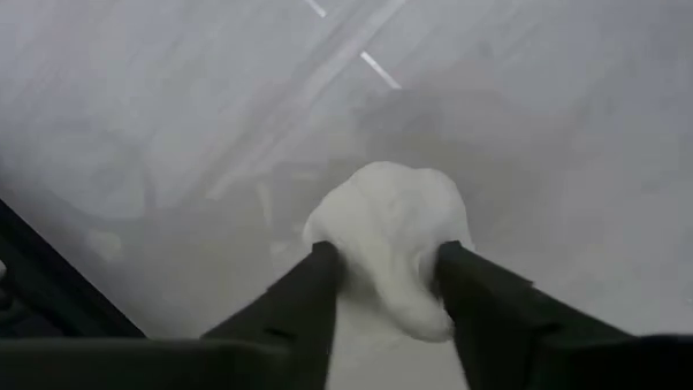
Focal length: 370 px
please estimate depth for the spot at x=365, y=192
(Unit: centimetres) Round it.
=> It's 11 cm away.
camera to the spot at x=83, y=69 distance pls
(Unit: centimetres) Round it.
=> Around 14 cm.
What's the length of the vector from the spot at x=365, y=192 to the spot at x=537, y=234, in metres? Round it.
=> Straight line: 0.07 m.
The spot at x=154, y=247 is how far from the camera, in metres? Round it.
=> Somewhere near 0.15 m.
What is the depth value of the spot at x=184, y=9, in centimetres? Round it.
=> 13 cm from the camera.
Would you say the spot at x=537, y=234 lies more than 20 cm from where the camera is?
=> No
